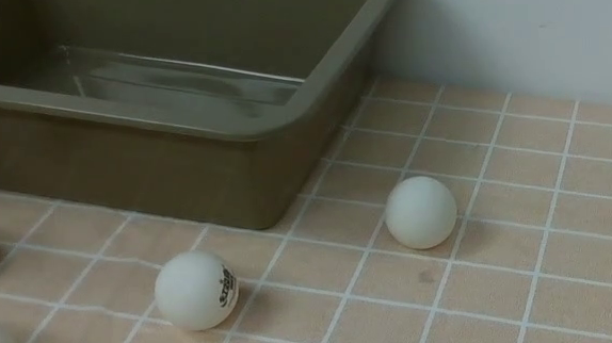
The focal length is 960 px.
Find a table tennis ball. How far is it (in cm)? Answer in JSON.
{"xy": [421, 206], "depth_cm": 52.0}
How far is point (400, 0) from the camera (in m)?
0.66
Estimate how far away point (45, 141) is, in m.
0.53
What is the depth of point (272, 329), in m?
0.49
